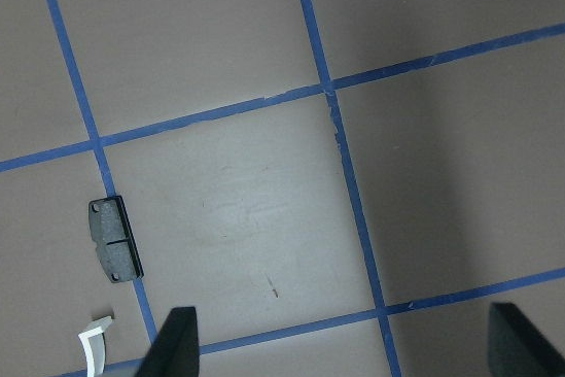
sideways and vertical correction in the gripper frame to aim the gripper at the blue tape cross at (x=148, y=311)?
Left by 17.8 centimetres; down by 15.8 centimetres.

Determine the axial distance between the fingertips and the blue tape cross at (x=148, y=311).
32.6 centimetres.

